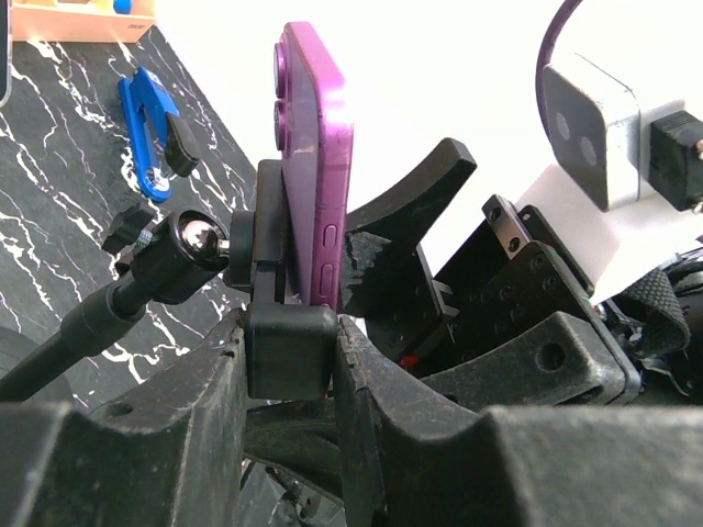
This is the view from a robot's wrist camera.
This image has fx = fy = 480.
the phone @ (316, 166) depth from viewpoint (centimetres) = 10.9
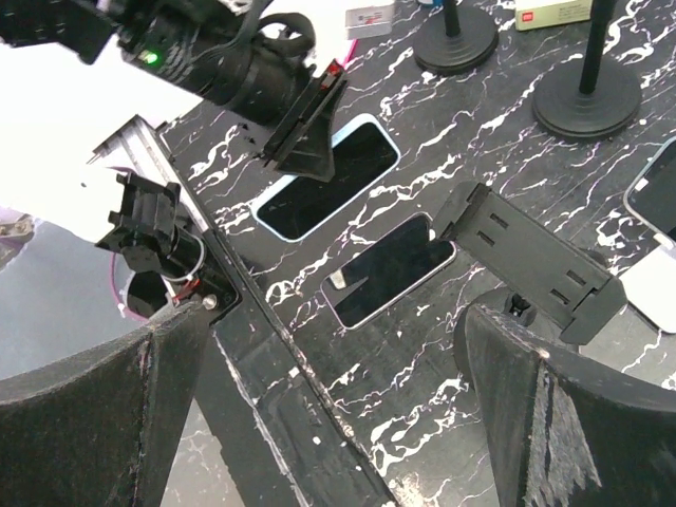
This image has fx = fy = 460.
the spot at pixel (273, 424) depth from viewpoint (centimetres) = 48.2
